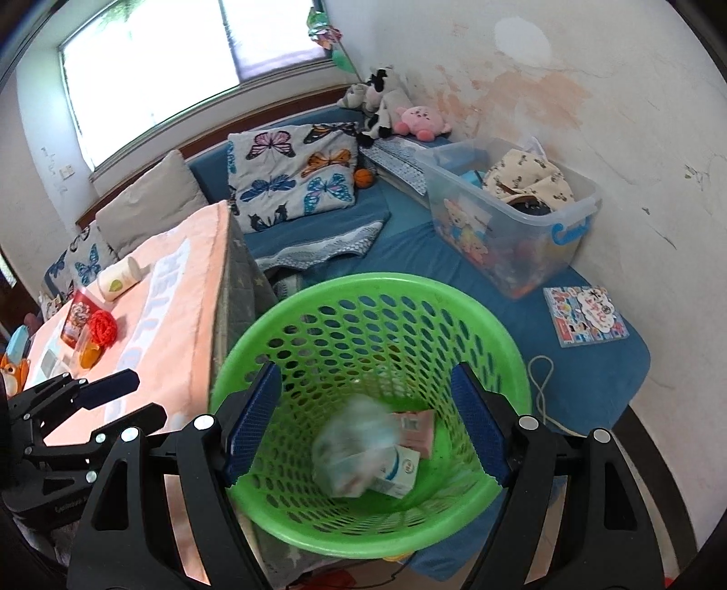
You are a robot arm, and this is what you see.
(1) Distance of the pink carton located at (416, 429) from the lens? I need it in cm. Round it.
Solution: 38
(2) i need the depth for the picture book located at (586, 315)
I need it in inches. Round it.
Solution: 20
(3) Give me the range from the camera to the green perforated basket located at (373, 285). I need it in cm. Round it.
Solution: 30
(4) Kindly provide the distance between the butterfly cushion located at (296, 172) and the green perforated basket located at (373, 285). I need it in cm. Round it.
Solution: 96
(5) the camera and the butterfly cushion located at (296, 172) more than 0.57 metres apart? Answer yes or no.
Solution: Yes.
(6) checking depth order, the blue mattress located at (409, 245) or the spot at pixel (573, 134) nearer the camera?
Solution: spot at pixel (573, 134)
